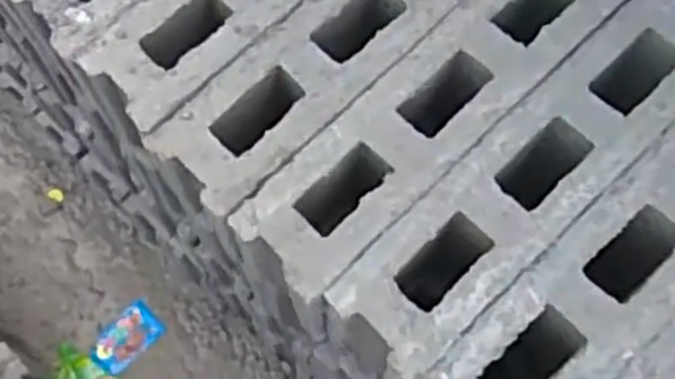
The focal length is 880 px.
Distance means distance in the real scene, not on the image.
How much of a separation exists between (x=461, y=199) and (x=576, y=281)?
0.352 feet

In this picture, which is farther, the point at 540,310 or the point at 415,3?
the point at 415,3

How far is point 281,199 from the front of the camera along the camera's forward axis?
0.70 m

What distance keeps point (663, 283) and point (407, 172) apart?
21.0cm

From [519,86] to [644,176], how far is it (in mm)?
121

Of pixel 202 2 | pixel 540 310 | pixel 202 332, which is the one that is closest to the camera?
pixel 540 310

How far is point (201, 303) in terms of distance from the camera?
1496mm

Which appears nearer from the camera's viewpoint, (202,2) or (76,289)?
(202,2)

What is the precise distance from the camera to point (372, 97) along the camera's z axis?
0.74 m

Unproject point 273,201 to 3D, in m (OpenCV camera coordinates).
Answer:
(-0.051, 0.009, 0.705)

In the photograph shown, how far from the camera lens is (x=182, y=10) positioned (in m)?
0.76

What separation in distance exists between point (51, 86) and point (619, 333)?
0.81m

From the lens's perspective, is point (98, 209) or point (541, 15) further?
point (98, 209)

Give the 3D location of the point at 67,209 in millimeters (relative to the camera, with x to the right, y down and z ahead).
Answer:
(-484, 35, 1547)

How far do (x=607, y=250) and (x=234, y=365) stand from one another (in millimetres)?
896

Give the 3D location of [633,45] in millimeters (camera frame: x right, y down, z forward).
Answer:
(249, -122, 768)

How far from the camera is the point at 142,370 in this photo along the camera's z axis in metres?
1.46

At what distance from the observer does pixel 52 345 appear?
1456 millimetres

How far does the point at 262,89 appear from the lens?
74.3 centimetres

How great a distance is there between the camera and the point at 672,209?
0.72 meters

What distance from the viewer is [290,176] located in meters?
0.71

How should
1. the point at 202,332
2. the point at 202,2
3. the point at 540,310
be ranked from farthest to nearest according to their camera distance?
the point at 202,332, the point at 202,2, the point at 540,310

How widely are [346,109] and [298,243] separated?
0.12 m
